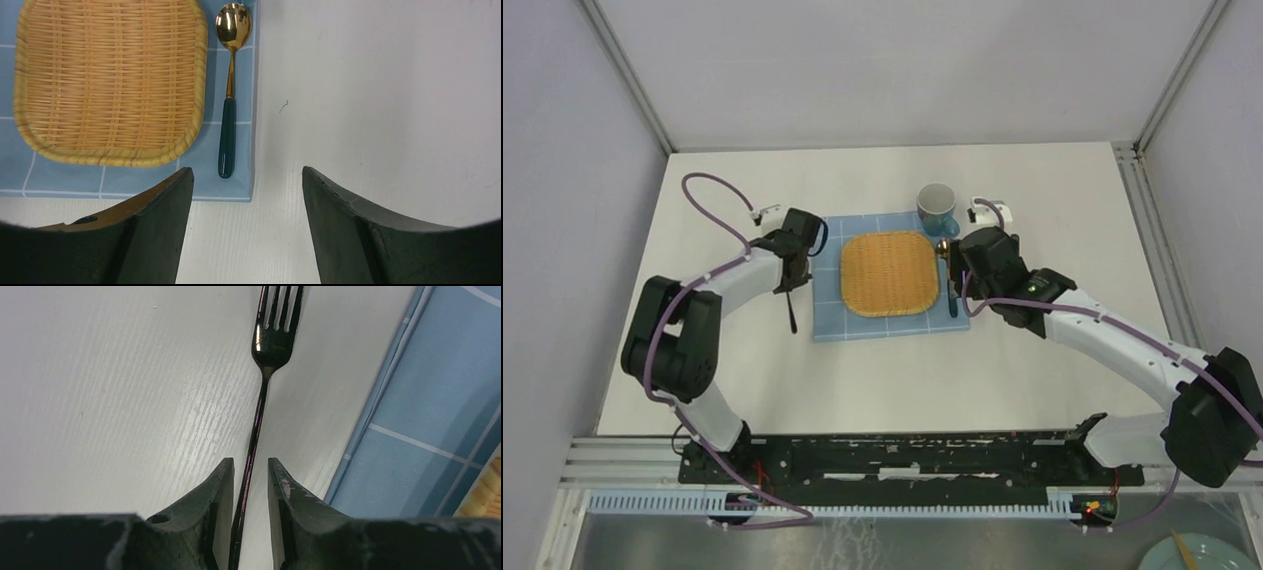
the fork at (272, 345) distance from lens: 6 inches
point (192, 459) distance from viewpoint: 7 inches
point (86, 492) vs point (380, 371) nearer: point (380, 371)
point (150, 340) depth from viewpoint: 7 inches
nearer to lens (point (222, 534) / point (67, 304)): point (222, 534)
